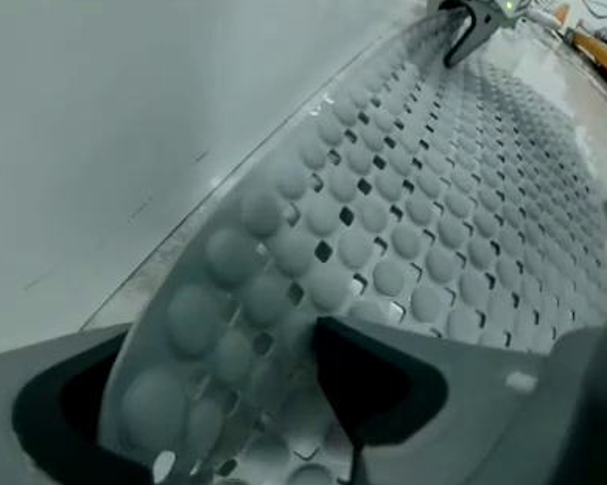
* **point (56,286) depth (cm):** 7.3
* **point (273,90) depth (cm):** 13.7
* **point (66,319) depth (cm):** 8.3
* **point (288,64) depth (cm):** 13.5
* **point (220,76) depth (cm):** 9.5
* **point (290,48) depth (cm):** 12.6
* **point (95,244) camera distance (cm):** 8.3
